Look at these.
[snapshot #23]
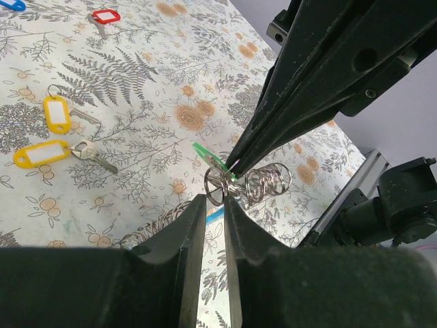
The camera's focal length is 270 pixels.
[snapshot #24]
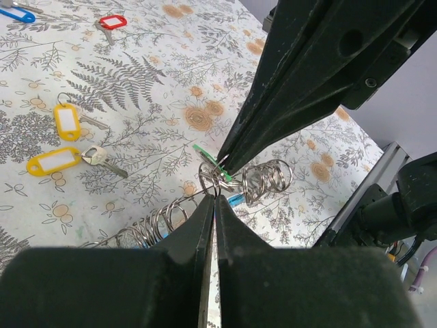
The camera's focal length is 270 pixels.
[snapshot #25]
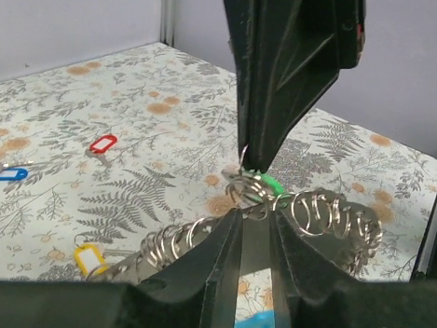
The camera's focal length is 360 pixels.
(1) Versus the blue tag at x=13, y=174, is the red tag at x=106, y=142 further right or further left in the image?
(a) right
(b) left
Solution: (a) right
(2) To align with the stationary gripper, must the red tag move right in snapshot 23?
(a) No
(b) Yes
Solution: (b) Yes
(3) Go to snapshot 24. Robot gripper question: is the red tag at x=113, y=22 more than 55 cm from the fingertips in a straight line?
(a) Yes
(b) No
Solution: (b) No
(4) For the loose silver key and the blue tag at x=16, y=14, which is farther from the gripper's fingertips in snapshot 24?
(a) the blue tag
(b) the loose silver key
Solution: (a) the blue tag
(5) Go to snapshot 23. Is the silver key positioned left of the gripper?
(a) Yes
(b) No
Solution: (a) Yes
